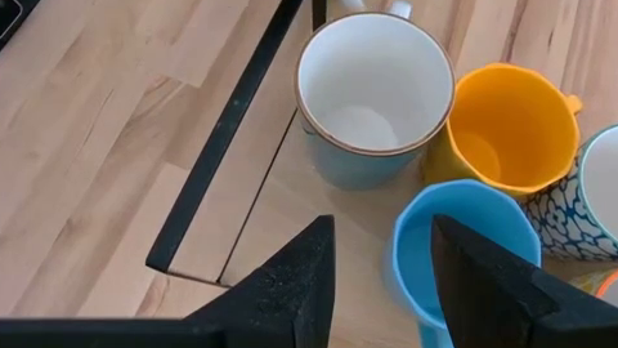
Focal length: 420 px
### How far ahead of the fingertips is the blue mug at (489,215), measured along the gripper's pointing direction, in inches?
5.7 inches.

### Sideways distance, fingertips to the blue mug at (489,215), in inches?
Right: 3.2 inches.

